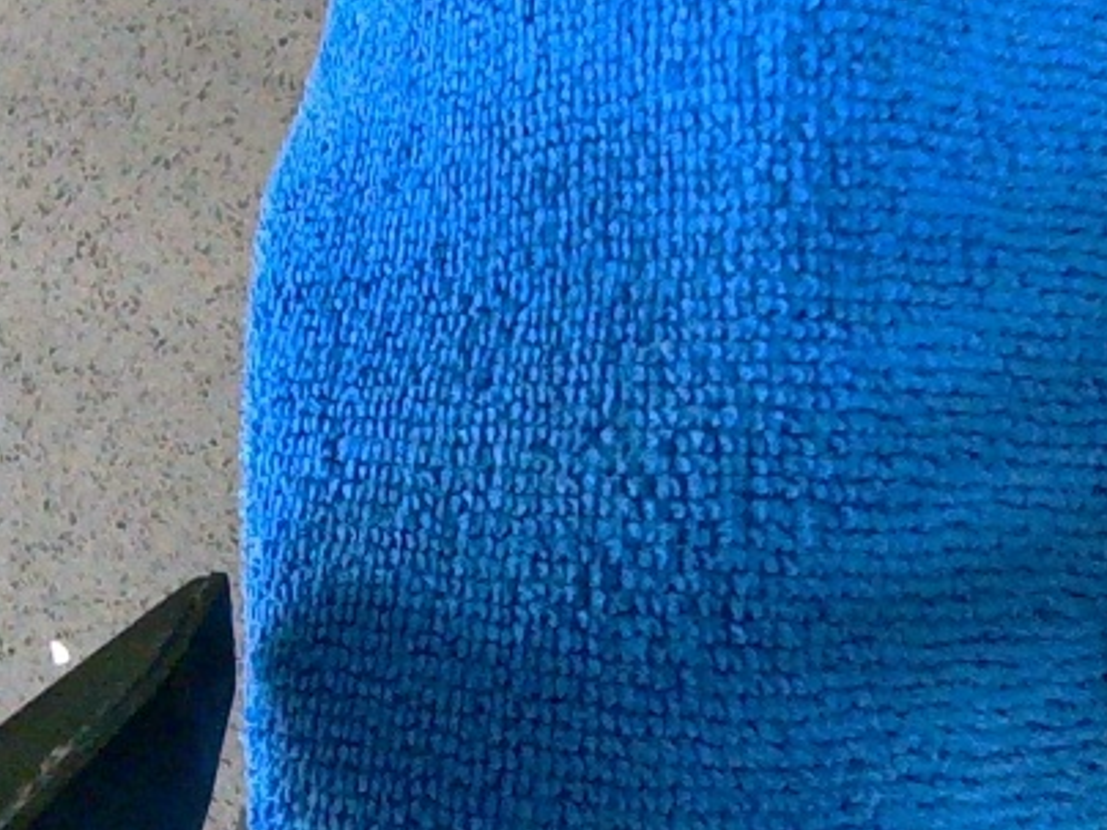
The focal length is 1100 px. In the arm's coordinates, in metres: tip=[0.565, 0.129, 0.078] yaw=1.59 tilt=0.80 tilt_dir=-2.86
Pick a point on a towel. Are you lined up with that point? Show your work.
Towel: pixel (760, 349)
Where the gripper would land if lowered straight down: (661, 622)
Offset right in the picture ≈ 0.010 m
Offset up in the picture ≈ 0.022 m
Picture right, in the arm's axes = (cos(yaw), sin(yaw)) = (cos(1.59), sin(1.59)) = (-0.019, 1.000)
Picture up, in the arm's axes = (-sin(yaw), cos(yaw)) = (-1.000, -0.019)
Move = offset right · picture right + offset up · picture up = 0.010 · (-0.019, 1.000) + 0.022 · (-1.000, -0.019) = (-0.022, 0.010) m
Goal = tip + move = (0.565, 0.129) + (-0.022, 0.010) = (0.543, 0.139) m
Length of the move = √((-0.022)² + 0.010²) = 0.024 m
Lined up (within 0.02 m)? 0.024 ≥ 0.02, so no
